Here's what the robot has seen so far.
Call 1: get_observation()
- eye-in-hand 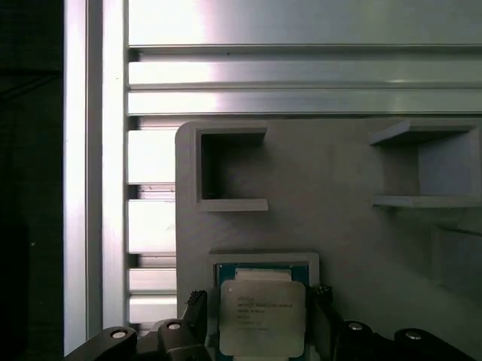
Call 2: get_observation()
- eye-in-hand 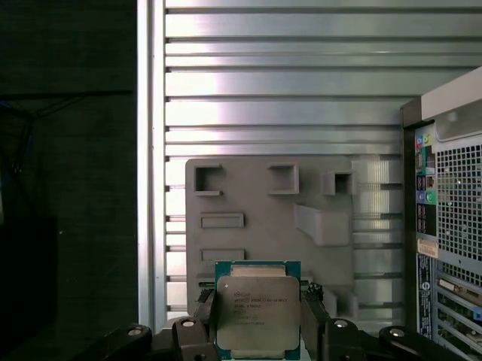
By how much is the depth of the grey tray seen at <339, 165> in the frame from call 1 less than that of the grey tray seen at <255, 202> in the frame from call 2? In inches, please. 8.9 in
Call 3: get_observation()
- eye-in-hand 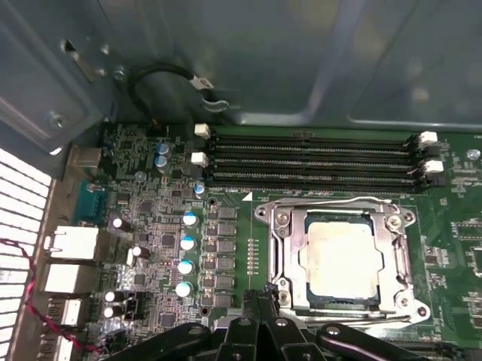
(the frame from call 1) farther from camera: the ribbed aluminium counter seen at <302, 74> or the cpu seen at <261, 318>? the ribbed aluminium counter
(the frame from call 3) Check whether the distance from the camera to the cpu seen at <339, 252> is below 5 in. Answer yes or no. no
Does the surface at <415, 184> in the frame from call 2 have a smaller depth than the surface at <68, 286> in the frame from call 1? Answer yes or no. no
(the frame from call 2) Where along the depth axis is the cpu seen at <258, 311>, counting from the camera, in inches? 6.0 in
